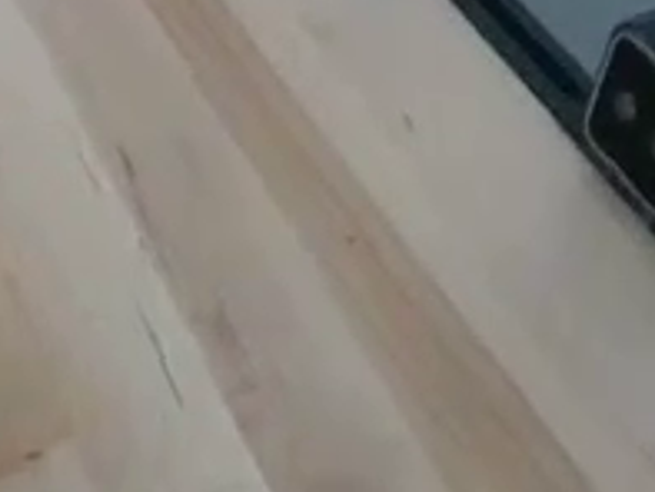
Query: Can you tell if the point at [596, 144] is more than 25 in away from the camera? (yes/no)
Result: no
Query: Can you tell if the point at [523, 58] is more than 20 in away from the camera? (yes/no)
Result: no
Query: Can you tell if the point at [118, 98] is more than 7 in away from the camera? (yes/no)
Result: yes
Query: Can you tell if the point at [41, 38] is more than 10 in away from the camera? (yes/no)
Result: yes
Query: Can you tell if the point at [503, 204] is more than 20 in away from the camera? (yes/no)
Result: no
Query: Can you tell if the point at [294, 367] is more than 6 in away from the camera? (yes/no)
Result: yes
